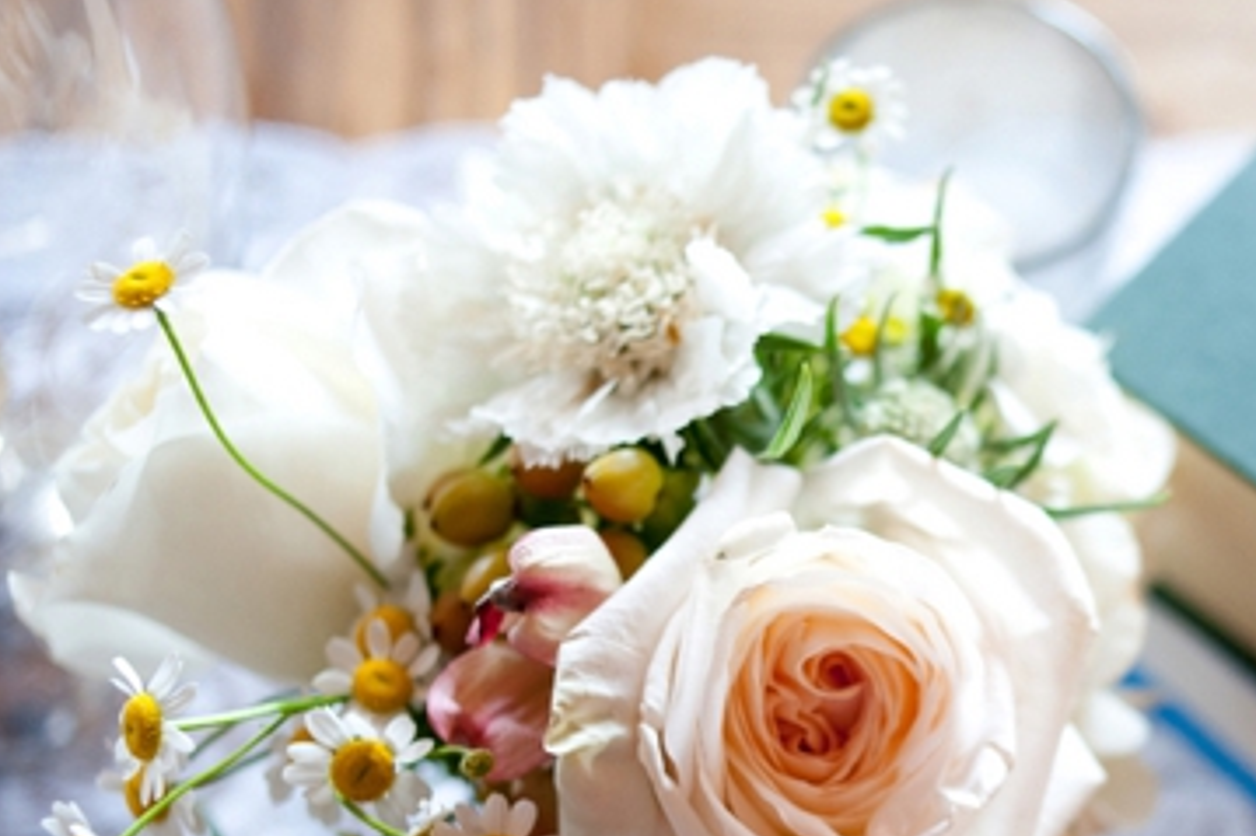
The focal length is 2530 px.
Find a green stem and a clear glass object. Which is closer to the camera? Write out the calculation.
Green stem: at (250, 466), depth ≈ 38.9 cm
Clear glass object: at (1012, 117), depth ≈ 59.0 cm
Compare the depths: 38.9 < 59.0
Closer to the camera: green stem
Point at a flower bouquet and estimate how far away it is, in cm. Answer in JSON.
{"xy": [600, 606], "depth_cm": 37.2}
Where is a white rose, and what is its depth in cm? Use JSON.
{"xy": [834, 725], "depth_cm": 37.5}
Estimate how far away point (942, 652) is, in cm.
36.9
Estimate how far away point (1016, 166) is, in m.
0.59
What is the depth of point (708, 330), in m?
0.38
